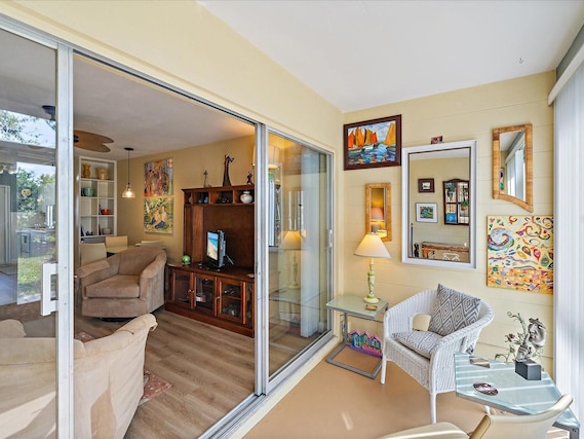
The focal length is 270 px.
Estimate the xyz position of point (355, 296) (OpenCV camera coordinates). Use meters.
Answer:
(0.73, 0.89, 3.18)

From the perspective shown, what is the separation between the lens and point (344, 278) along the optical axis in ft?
10.9

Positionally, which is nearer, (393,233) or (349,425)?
(349,425)

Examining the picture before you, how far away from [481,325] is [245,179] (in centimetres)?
309

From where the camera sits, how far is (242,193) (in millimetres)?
3762

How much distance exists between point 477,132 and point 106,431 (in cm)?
358

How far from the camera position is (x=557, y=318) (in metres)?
2.17

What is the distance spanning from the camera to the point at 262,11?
163cm

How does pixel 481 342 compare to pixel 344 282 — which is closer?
pixel 481 342

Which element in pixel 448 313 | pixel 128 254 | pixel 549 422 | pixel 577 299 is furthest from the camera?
pixel 128 254

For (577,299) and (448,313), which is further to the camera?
(448,313)

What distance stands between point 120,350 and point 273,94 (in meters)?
2.04

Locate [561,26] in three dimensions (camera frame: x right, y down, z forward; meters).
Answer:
(1.71, -1.22, 1.75)

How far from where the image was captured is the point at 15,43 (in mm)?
1000

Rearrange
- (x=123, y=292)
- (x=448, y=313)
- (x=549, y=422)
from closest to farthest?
(x=549, y=422) < (x=448, y=313) < (x=123, y=292)

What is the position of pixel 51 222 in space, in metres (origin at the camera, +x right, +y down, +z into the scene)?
(-0.96, 0.01, 1.09)

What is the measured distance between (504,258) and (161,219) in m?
4.87

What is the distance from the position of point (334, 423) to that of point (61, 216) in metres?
2.13

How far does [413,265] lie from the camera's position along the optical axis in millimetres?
2865

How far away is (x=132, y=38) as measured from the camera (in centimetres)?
125

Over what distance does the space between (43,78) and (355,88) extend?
7.74 feet

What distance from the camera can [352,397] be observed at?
2.28 m

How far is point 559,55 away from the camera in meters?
2.04
